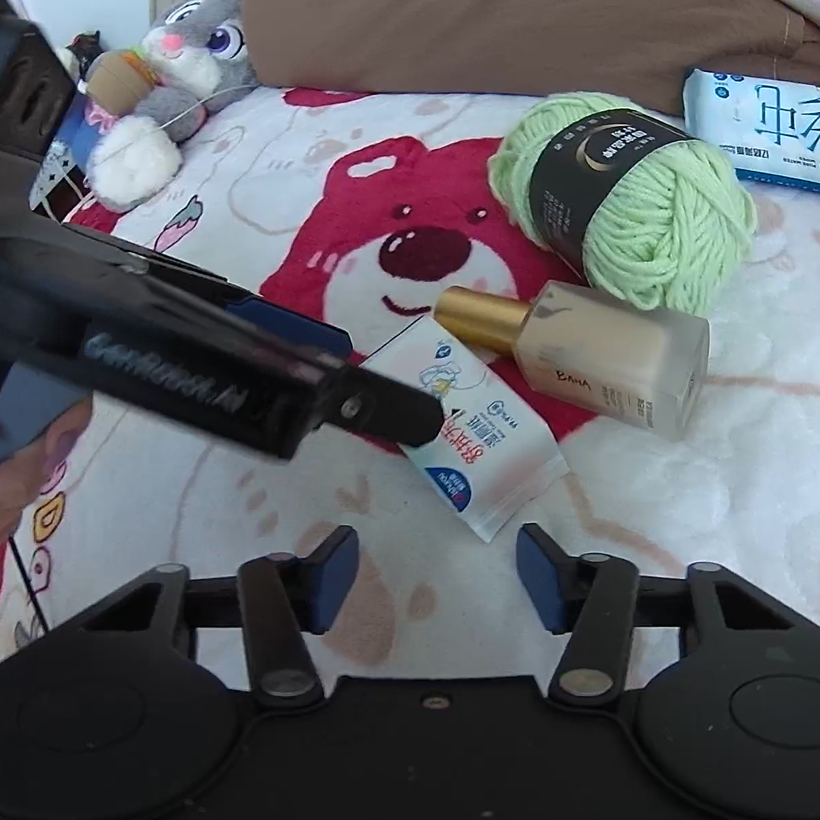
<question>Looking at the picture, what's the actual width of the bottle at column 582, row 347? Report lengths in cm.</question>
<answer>4.2 cm.</answer>
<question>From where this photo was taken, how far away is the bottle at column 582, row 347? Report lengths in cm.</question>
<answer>16.5 cm.</answer>
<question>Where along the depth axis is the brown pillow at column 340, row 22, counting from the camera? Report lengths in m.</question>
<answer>0.361 m.</answer>
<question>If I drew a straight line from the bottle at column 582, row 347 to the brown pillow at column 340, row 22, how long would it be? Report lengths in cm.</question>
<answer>42.8 cm.</answer>
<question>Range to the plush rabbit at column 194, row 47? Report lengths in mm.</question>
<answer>459 mm.</answer>
